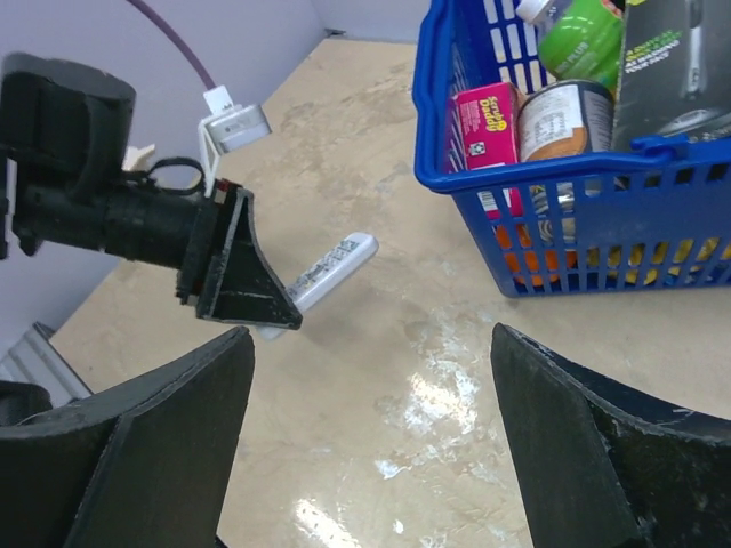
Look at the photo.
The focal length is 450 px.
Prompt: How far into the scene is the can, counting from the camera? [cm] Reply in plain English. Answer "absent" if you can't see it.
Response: The distance from the camera to the can is 32.2 cm.

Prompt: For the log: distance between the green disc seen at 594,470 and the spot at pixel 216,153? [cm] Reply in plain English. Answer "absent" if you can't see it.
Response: absent

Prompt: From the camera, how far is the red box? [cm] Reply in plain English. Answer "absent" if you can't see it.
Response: Measured from the camera, the red box is 34.6 cm away.

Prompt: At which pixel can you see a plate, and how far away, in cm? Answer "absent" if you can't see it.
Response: absent

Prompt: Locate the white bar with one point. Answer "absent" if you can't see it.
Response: 331,265

